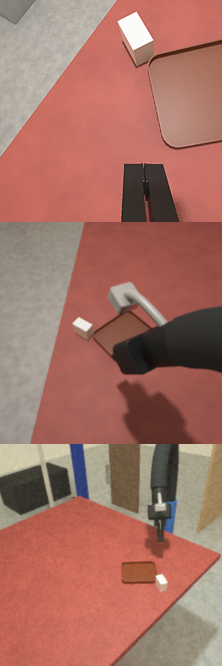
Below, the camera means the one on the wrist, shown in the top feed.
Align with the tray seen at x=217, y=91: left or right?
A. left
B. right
B

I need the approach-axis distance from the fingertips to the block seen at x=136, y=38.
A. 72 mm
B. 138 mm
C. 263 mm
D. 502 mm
B

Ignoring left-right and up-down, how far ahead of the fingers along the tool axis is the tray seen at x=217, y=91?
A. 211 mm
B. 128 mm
B

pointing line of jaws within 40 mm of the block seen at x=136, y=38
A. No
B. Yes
A

